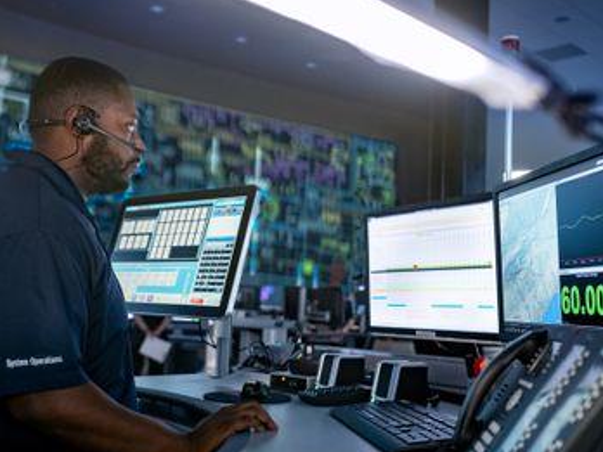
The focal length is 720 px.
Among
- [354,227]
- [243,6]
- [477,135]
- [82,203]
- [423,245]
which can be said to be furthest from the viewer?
[354,227]

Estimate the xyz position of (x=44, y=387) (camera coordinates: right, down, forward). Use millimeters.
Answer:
(-364, 228, 1013)

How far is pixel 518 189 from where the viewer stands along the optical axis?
1.47 meters

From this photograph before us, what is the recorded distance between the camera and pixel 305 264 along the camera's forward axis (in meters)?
8.17

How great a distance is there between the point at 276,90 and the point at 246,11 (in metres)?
1.98

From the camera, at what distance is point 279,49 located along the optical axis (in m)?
6.96

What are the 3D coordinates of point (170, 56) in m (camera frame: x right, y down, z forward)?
(-1.31, -1.70, 7.21)

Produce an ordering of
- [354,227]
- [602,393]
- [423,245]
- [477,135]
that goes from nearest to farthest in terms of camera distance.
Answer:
[602,393], [423,245], [477,135], [354,227]

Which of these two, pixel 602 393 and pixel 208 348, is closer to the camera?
pixel 602 393

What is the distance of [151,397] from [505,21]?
5697mm

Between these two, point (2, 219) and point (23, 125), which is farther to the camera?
point (23, 125)

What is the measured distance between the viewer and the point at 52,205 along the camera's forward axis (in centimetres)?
117

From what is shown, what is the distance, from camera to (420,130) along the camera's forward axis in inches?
365

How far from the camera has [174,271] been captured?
1.98 meters

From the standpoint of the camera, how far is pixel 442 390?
5.47ft

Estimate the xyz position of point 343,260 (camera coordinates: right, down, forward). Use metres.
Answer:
(0.49, 0.41, 8.46)

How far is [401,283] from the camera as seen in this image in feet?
6.13

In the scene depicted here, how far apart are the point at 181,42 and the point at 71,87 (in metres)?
5.65

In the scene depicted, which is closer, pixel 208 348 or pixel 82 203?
pixel 82 203

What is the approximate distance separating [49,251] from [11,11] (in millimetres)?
5844

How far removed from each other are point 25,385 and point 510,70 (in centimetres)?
81

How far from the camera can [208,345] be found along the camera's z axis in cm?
215

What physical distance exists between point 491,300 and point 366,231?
20.4 inches
